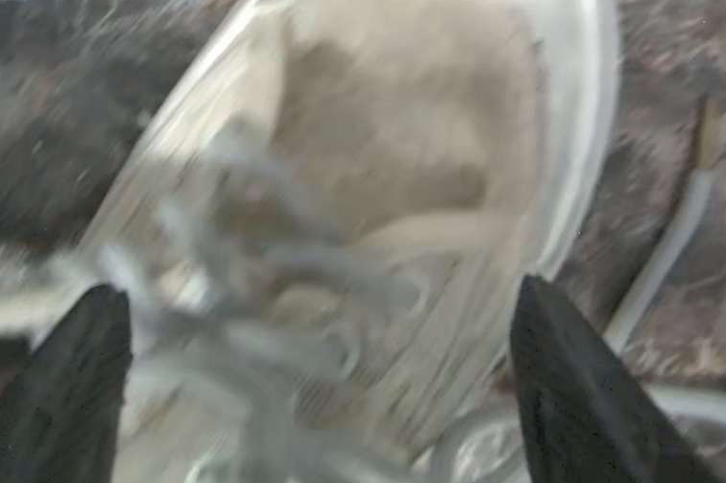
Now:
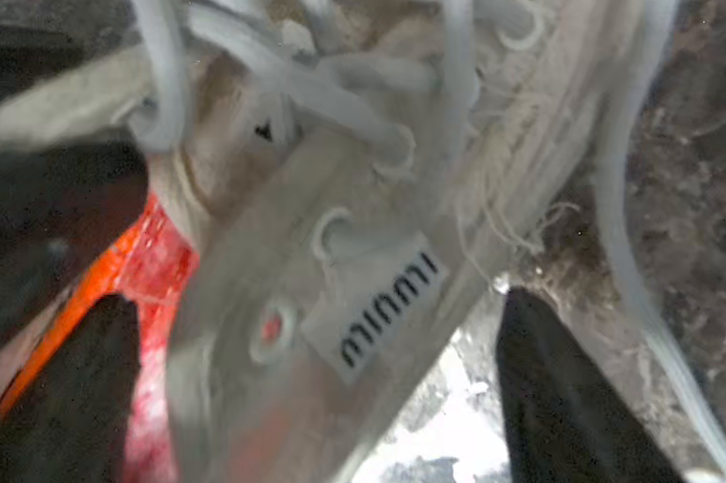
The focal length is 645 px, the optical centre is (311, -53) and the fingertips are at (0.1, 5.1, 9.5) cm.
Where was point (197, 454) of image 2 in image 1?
out of view
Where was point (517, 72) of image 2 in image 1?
[399, 339]
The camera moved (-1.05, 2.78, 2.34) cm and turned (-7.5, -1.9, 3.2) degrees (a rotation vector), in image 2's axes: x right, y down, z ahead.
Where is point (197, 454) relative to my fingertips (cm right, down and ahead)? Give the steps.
Match in image 1: out of view, so can't triangulate
Depth by eye ≈ 9.4 cm
Right of the camera ≈ -1.7 cm
Down from the camera ≈ 6.9 cm
Offset = (right, down, depth) − fingertips = (-1.7, 6.9, 9.4) − (0.1, 5.1, 9.5) = (-1.8, 1.8, -0.1) cm
Between the fingers? maybe
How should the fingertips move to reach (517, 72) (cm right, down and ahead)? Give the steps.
Match in image 1: (399, 339)
Lens distortion: small, but non-square pixels can throw off triangulation
Depth by eye ≈ 11.5 cm
Right of the camera = (x − centre x) × depth ÷ focal length = (517 − 311) × 11.5 ÷ 645 = 3.7 cm
Down from the camera = (y − centre y) × depth ÷ focal length = (72 − (-53)) × 11.5 ÷ 645 = 2.2 cm
Offset = (right, down, depth) − fingertips = (3.7, 2.2, 11.5) − (0.1, 5.1, 9.5) = (3.6, -2.9, 2.0) cm
Between the fingers? no
